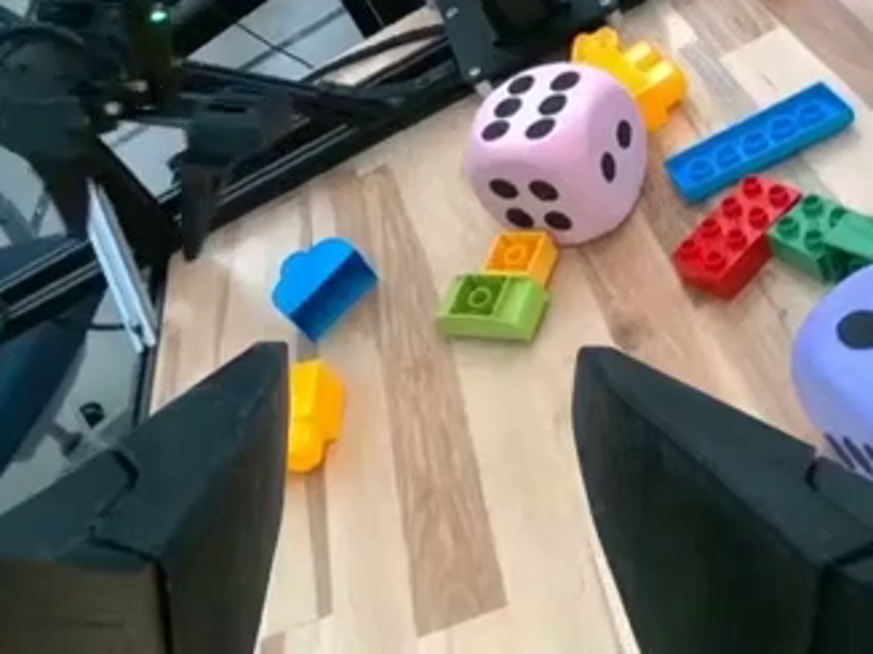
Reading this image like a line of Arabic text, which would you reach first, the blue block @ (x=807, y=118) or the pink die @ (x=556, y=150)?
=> the blue block
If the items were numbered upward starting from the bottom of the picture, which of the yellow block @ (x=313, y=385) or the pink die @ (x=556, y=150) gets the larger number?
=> the pink die
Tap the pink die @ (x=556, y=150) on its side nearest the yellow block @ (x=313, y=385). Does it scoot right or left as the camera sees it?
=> right
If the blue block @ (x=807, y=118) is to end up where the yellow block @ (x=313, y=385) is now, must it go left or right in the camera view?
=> left
